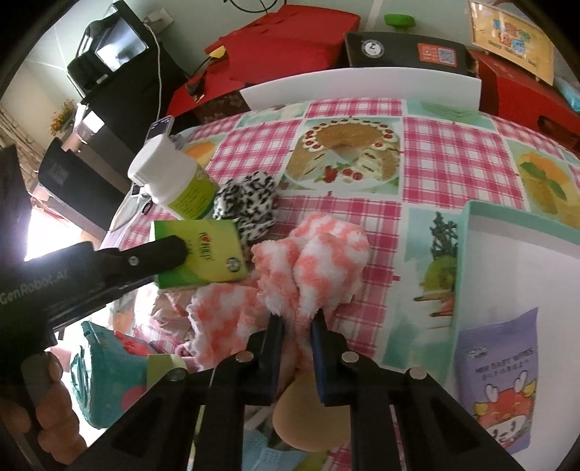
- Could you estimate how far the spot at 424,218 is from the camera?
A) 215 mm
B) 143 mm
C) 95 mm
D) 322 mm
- B
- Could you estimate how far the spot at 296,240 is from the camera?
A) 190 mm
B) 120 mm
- B
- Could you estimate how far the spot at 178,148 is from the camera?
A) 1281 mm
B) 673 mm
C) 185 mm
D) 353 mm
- D
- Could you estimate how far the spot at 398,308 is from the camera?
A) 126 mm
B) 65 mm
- A
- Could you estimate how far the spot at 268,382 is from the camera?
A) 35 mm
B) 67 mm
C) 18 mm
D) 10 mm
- B
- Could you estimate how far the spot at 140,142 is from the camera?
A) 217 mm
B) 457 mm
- B
